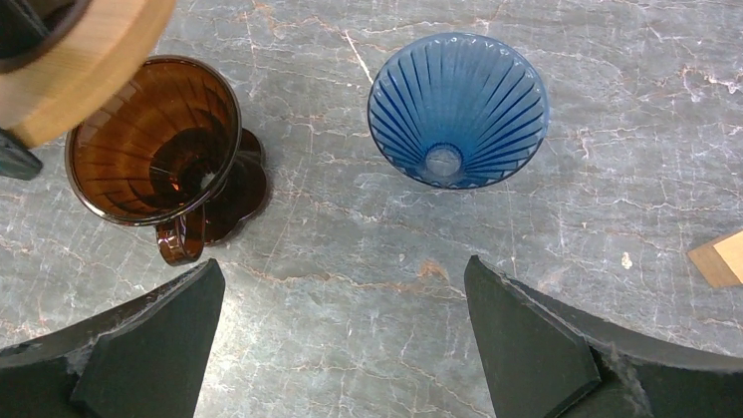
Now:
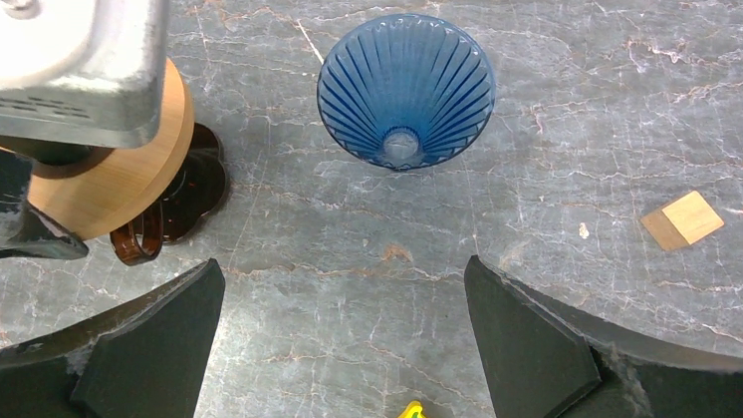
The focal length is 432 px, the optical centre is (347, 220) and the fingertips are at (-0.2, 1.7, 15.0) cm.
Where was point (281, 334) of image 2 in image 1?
[312, 343]
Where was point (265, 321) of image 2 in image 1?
[297, 329]
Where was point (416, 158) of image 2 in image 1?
[458, 176]
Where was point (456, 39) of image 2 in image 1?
[510, 60]
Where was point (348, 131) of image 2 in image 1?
[394, 145]
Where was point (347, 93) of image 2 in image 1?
[395, 107]
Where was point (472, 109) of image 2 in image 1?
[523, 132]
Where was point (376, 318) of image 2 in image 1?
[409, 335]
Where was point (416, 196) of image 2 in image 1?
[456, 213]
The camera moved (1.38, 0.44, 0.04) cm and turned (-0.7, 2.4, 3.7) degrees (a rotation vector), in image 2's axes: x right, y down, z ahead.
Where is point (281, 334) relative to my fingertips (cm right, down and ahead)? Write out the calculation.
Same point in image 1: (312, 343)
Lens distortion: small
Corrected for the turn = (312, 343) rotated by (0.7, -2.4, -3.7) degrees = (302, 340)
Parallax in x = 302 - 281 = 21 px
Pixels from centre = 302 - 347 = -45 px
Depth = (focal length × move right - pixels from centre × move ahead) / parallax = (432 × 1.38 - (-45) × 0.04) / 21 = (596.16 - (-1.8)) / 21 = 597.96 / 21 = 28.5 cm
Right of the camera = (x - centre x) × depth / focal length = (281 - 347) × 28.5 / 432 = -4.4 cm
Down from the camera = (y - centre y) × depth / focal length = (334 - 220) × 28.5 / 432 = 7.5 cm
From the fingertips = (right, down, depth) - fingertips = (-4.4, 7.5, 28.5) - (-0.2, 1.7, 15.0) = (-4.2, 5.8, 13.5) cm
Between the fingers? no
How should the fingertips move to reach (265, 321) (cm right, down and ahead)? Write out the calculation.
Same point in image 1: (297, 329)
Lens distortion: small
Corrected for the turn = (297, 329) rotated by (0.7, -2.4, -3.7) degrees = (286, 328)
Parallax in x = 286 - 265 = 21 px
Pixels from centre = 286 - 347 = -61 px
Depth = (focal length × move right - pixels from centre × move ahead) / parallax = (432 × 1.38 - (-61) × 0.04) / 21 = (596.16 - (-2.44)) / 21 = 598.6 / 21 = 28.5 cm
Right of the camera = (x - centre x) × depth / focal length = (265 - 347) × 28.5 / 432 = -5.4 cm
Down from the camera = (y - centre y) × depth / focal length = (321 - 220) × 28.5 / 432 = 6.7 cm
From the fingertips = (right, down, depth) - fingertips = (-5.4, 6.7, 28.5) - (-0.2, 1.7, 15.0) = (-5.2, 5.0, 13.5) cm
Between the fingers? no
